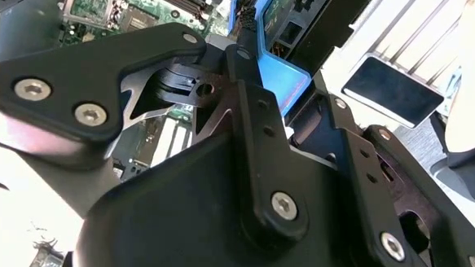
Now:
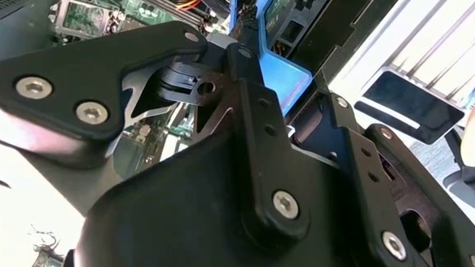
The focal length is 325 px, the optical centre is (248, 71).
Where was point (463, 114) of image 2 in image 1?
[443, 98]
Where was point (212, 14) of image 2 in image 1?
[207, 1]
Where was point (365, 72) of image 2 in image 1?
[350, 59]
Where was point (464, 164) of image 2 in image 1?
[448, 150]
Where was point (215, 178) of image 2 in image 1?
on the gripper
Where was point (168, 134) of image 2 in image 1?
[167, 116]
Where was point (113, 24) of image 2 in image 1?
[116, 13]
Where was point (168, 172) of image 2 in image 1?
on the gripper
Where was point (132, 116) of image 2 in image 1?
on the gripper
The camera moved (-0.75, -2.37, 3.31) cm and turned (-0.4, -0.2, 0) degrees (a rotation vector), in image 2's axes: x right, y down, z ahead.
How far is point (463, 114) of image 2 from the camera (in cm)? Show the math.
In image 1: (443, 98)
Lens distortion: small
With the camera's turn undone = (443, 98) rotated by (0.4, 0.2, 0) degrees = (444, 96)
Parallax in x = 444 − 463 = -19 px
Pixels from centre = 444 − 248 = 196 px
Depth = (focal length × move right − pixels from centre × move ahead) / parallax = (325 × (-0.75) − 196 × 3.31) / (-19) = (-243.75 − 648.76) / (-19) = -892.51 / (-19) = 47.0 cm
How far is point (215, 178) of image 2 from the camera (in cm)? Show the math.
In image 1: it moves with the camera, so can't triangulate
Depth by eye ≈ 6.8 cm
